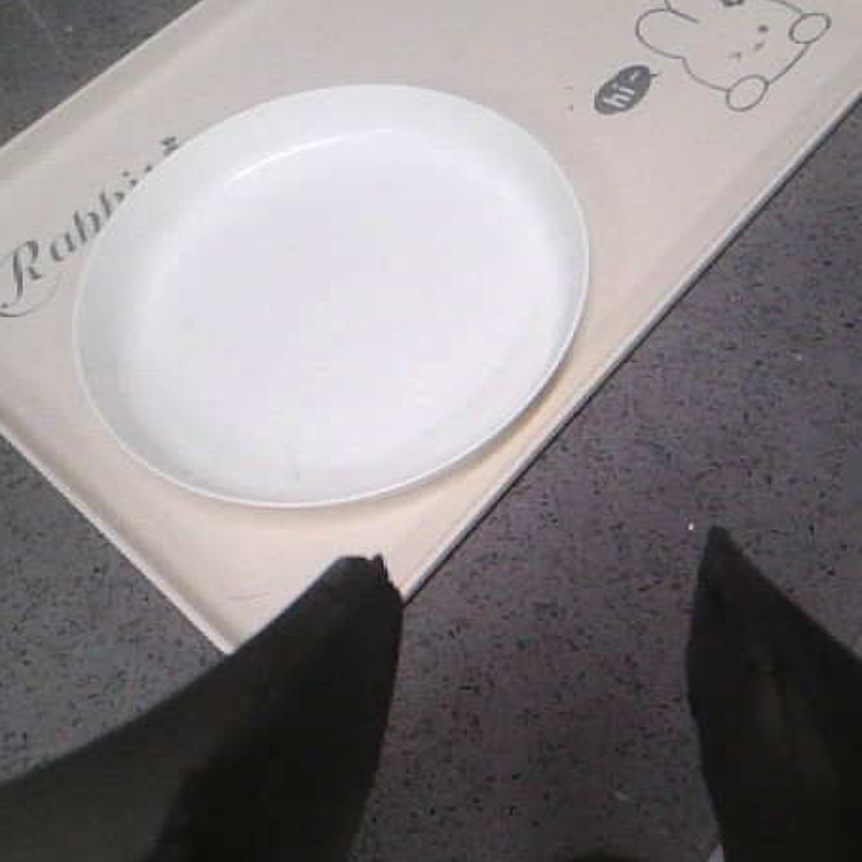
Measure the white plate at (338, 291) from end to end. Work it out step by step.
True span ≈ 18.3 cm
Endpoints: (80, 368), (584, 224)
Apparent span = √((584 - 80)² + (368 - 224)²) = 524 px
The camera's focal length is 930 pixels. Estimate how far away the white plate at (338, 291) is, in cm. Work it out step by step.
Depth = focal length · true span / apparent span = 930 · 18.3 / 524 = 32.5 cm
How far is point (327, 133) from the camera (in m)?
0.38
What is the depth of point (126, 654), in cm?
29.2
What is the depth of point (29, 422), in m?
0.33
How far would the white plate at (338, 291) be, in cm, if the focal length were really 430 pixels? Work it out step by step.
Depth = focal length · true span / apparent span = 430 · 18.3 / 524 = 15.0 cm
